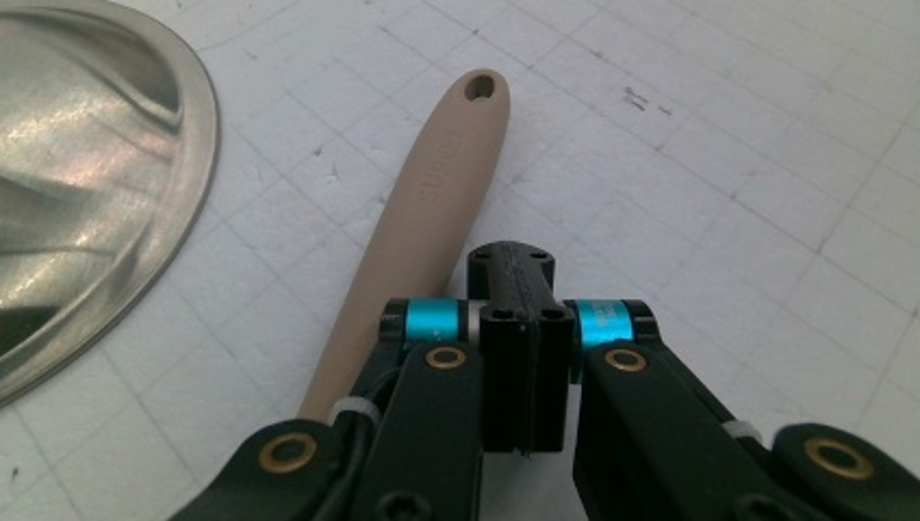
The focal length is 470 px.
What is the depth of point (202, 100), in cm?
13.9
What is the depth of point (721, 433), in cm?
5.4
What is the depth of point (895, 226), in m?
0.123
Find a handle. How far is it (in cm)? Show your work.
Position in the image: (448, 168)
Edge pixels: (373, 233), (452, 268)
Size in pixels = sqrt((452 - 373)^2 + (268 - 233)^2) = 86 px
Actual size: about 1.8 cm
Distance from the camera = focal length * actual size / size in pixels = 470 * 1.8 / 86 = 9.8 cm
